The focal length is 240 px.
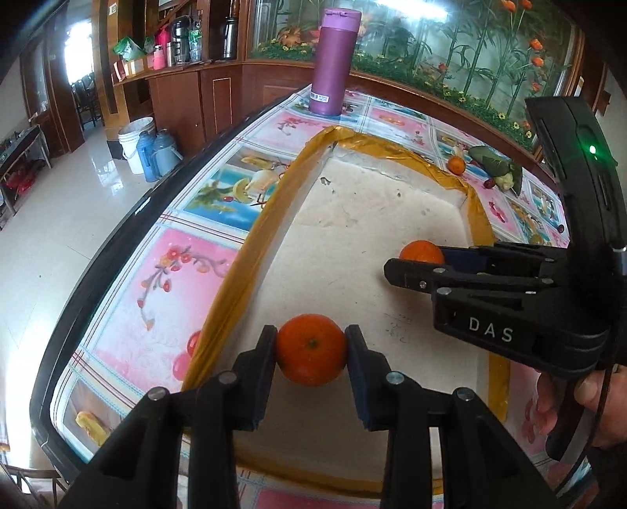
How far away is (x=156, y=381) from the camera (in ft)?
0.388

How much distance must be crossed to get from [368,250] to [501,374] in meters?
0.147

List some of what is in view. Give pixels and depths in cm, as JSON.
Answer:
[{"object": "tall purple flask", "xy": [333, 63], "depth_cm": 28.9}]

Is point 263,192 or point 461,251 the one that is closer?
point 461,251

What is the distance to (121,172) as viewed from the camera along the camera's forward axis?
4.592 ft

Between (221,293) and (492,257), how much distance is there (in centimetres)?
17.4

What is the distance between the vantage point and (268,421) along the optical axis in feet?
0.380

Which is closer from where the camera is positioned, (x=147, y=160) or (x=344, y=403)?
(x=344, y=403)

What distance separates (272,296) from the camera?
161mm

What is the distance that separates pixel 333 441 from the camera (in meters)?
0.114

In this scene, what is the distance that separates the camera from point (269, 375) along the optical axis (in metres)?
0.093

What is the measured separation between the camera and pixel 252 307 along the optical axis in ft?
0.506

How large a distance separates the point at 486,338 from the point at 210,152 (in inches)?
12.23

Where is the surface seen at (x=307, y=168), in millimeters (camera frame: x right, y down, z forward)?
(-2, -87, 195)

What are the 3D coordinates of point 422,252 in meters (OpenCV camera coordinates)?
(0.079, -0.012, 0.156)

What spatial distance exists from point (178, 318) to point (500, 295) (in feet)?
0.607

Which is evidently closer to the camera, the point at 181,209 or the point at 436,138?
the point at 181,209

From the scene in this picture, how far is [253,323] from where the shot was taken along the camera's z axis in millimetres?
148
